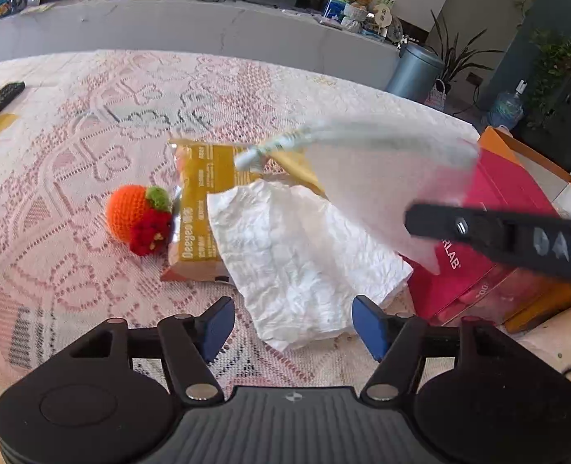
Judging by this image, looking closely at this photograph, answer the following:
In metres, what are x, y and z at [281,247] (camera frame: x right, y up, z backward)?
(-0.002, -0.009, -0.186)

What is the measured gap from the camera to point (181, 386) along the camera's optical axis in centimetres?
6.1

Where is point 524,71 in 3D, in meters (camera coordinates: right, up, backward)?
(1.949, 1.327, -1.681)

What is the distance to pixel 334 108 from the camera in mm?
422

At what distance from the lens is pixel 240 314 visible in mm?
191

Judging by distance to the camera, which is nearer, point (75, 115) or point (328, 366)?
point (328, 366)

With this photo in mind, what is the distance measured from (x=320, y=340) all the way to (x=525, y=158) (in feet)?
1.20

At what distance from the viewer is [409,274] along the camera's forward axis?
19.7 centimetres

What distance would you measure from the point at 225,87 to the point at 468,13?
6.960ft

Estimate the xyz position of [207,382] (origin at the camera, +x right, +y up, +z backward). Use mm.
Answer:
(-18, -35, -64)

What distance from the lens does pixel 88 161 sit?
0.24 metres

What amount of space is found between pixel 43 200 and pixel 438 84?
201.7cm

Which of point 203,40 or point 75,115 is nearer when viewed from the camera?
point 75,115

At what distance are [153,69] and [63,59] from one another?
0.19 m

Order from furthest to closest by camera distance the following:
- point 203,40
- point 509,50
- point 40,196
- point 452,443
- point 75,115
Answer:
point 509,50 > point 203,40 > point 75,115 > point 40,196 > point 452,443

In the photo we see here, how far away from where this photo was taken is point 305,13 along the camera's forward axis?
142.5cm

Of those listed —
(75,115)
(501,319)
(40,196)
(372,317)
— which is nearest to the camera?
(372,317)

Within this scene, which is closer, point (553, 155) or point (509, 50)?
point (509, 50)

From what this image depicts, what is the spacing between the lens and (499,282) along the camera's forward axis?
0.17 m

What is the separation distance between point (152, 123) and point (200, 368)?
29.7cm

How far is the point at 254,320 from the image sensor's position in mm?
174

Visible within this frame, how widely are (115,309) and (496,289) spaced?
0.859ft

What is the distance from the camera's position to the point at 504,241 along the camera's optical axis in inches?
2.89
